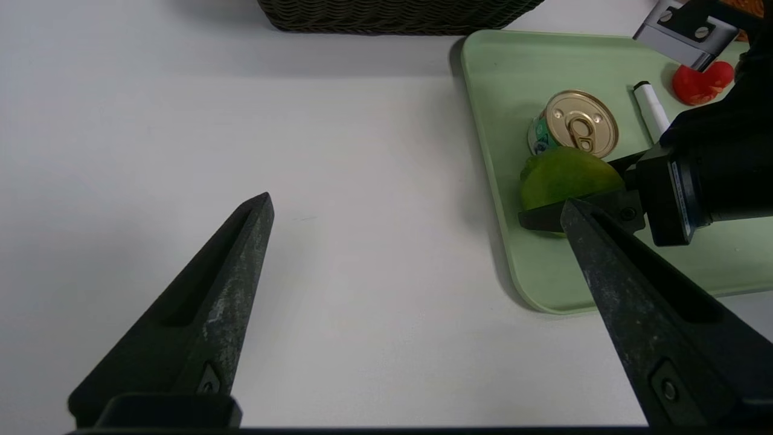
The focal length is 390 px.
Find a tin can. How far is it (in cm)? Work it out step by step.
Location: (575, 122)
Edge pixels: (532, 121), (616, 125)
Size in the image = sqrt((616 - 532)^2 + (125 - 121)^2) = 84 px
Real size: about 7.1 cm
Depth = focal length * real size / size in the image = 390 * 7.1 / 84 = 33.0 cm
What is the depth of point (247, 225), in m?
0.105
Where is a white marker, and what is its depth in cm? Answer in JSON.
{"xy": [653, 113], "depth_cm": 37.1}
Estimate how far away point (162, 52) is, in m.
0.314
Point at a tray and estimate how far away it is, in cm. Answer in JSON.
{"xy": [524, 65], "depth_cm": 37.9}
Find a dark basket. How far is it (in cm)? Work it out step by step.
Location: (371, 17)
Edge pixels: (268, 17), (517, 17)
Size in the image = 517 - 268 = 249 px
Real size: about 22.3 cm
Depth = focal length * real size / size in the image = 390 * 22.3 / 249 = 34.9 cm
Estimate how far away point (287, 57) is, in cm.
33.4
